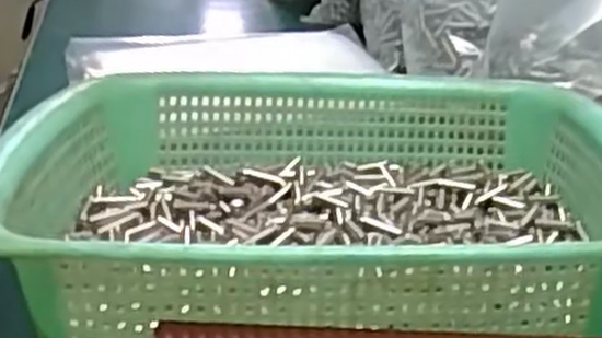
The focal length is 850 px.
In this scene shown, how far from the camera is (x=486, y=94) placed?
508 mm

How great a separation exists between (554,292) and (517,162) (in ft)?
0.610

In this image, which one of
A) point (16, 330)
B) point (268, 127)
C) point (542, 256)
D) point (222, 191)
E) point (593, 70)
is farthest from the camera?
point (268, 127)

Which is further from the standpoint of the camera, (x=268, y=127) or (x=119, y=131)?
(x=268, y=127)

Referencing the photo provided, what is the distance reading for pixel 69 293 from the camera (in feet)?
1.118

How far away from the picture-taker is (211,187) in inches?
18.76

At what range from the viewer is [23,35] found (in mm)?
2584

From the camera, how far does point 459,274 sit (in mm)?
335

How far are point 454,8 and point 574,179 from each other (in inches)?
8.97

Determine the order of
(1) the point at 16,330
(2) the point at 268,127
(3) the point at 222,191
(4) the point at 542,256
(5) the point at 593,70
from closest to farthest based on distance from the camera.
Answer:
1. (4) the point at 542,256
2. (1) the point at 16,330
3. (3) the point at 222,191
4. (5) the point at 593,70
5. (2) the point at 268,127

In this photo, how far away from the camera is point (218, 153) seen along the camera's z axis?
0.531m

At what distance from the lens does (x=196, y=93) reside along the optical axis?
51.6 cm

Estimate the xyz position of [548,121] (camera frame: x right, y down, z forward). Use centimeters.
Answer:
(14.7, -2.8, 48.9)

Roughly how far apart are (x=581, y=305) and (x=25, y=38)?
8.040 ft

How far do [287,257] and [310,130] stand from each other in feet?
1.261

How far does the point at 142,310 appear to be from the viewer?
34.4cm

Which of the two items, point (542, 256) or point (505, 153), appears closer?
point (542, 256)

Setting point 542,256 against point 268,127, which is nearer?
point 542,256

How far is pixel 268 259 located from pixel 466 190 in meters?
0.195

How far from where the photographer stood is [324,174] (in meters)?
0.494

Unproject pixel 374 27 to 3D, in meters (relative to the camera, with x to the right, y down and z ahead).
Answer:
(0.070, -0.135, 0.803)

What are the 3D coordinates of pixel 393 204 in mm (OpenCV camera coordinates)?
(50, 19, 460)

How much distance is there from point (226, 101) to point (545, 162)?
19.4 cm
